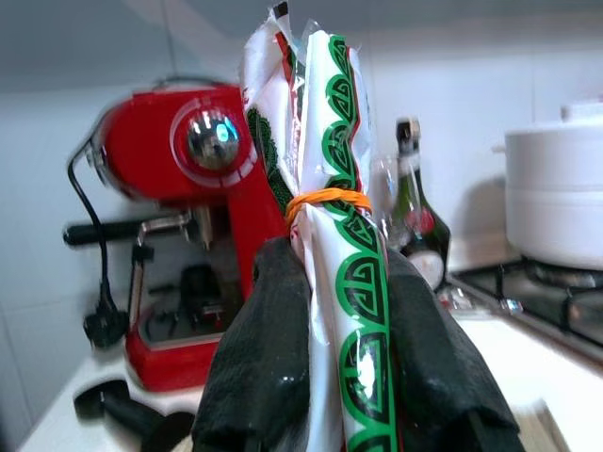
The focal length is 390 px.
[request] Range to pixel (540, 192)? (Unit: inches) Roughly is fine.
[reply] 18
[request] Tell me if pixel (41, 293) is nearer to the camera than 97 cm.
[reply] yes
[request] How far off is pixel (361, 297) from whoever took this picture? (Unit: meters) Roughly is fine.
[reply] 0.06
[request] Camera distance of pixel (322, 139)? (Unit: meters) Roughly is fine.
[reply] 0.09
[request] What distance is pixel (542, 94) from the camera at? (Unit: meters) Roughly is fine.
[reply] 0.67
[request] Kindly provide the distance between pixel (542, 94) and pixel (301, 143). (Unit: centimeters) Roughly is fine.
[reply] 74
